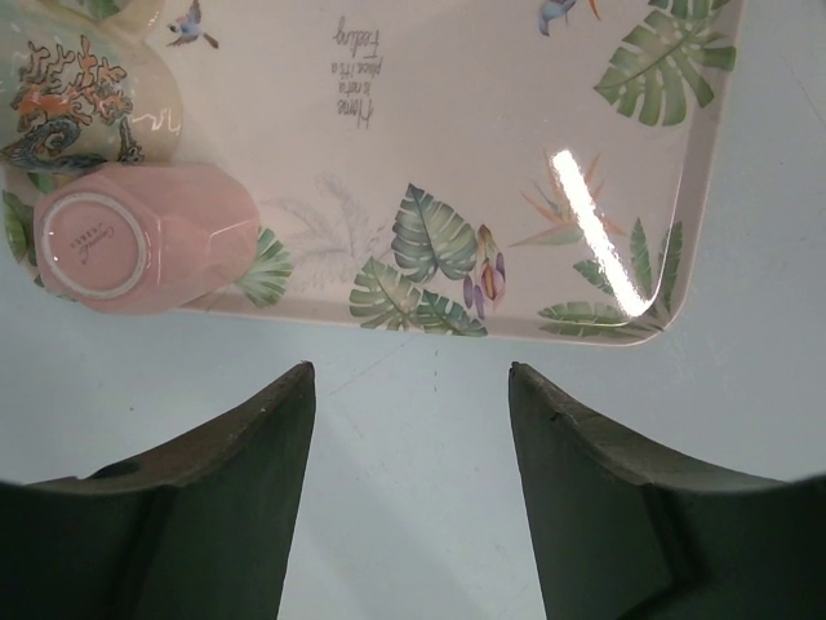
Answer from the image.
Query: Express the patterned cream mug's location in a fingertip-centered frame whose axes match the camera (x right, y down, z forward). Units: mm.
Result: (-153, -120, 88)
